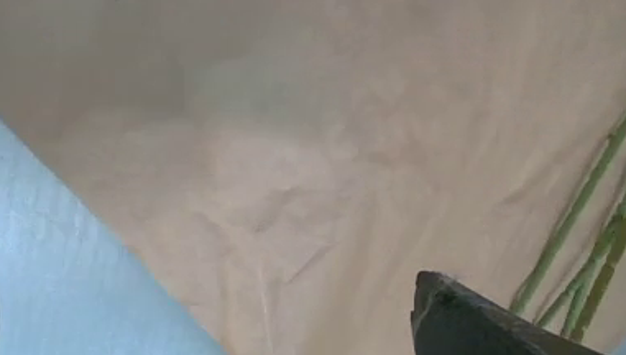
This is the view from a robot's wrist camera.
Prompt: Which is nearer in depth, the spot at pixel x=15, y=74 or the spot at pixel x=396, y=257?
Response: the spot at pixel x=15, y=74

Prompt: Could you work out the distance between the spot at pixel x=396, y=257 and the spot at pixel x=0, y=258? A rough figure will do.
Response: 15cm

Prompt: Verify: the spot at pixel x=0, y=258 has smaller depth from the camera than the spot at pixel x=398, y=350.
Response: yes

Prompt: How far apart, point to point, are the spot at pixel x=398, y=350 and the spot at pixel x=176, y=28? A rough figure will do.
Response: 22cm

